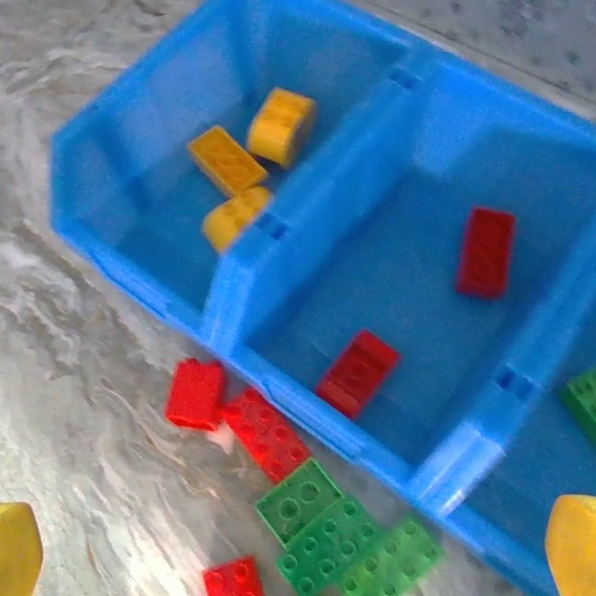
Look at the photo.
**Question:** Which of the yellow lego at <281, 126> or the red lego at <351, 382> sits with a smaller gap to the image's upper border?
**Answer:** the yellow lego

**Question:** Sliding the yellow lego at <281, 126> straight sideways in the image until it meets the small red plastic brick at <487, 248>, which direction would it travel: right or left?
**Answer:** right

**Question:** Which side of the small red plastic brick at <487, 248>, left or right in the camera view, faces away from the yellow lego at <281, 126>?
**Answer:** right

